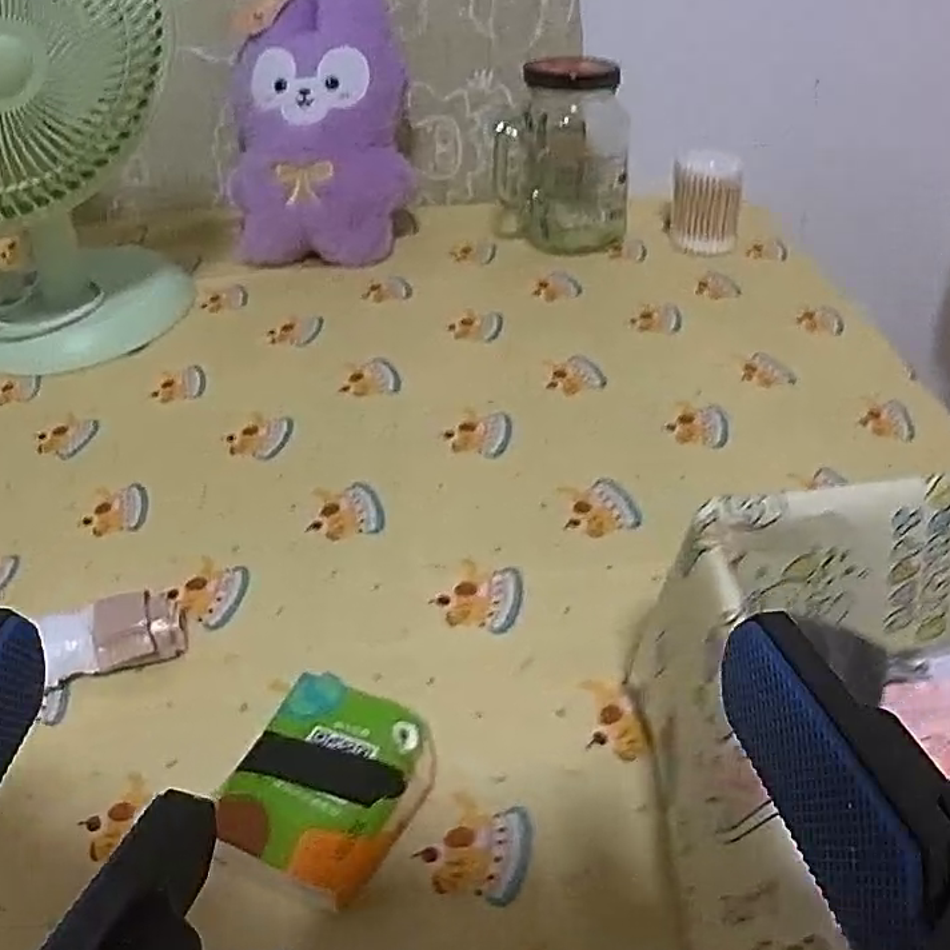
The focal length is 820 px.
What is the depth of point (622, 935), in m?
0.202
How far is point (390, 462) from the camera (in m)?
0.412
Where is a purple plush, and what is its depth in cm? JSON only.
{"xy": [323, 178], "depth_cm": 58.2}
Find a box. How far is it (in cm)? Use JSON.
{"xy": [316, 805], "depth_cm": 23.0}
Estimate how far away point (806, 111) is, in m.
0.655
